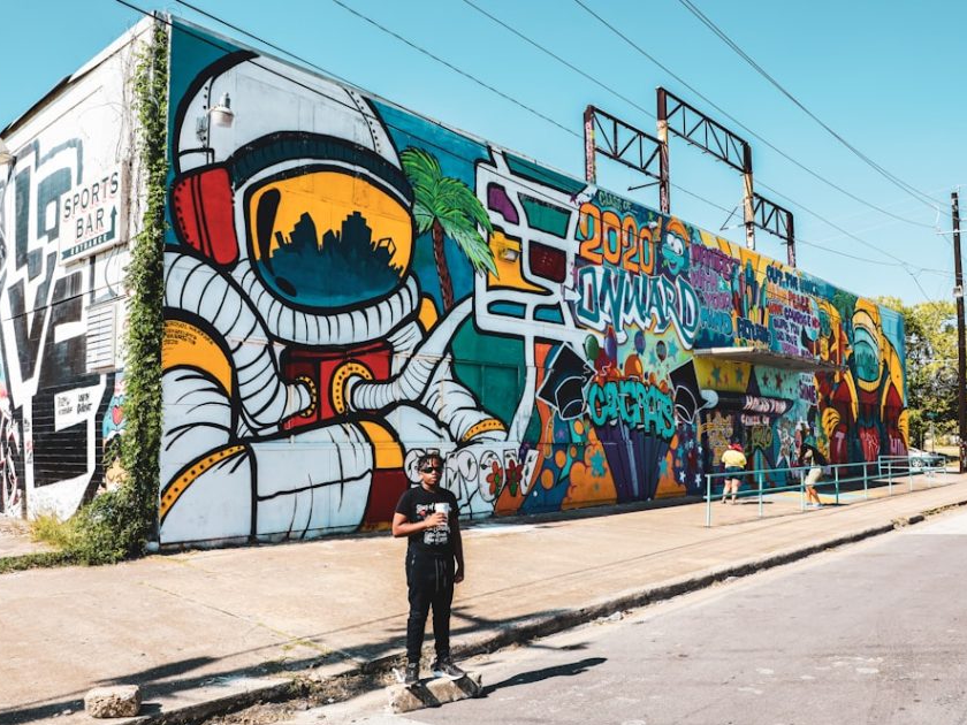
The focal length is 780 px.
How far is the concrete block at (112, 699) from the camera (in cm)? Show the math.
Opposite edges: (83, 704), (142, 699)
True span ≈ 33.4 cm
Apparent span = √((142 − 83)² + (704 − 699)²) = 59 px
Distance = focal length × true span / apparent span = 780 × 33.4 / 59 = 441.6 cm
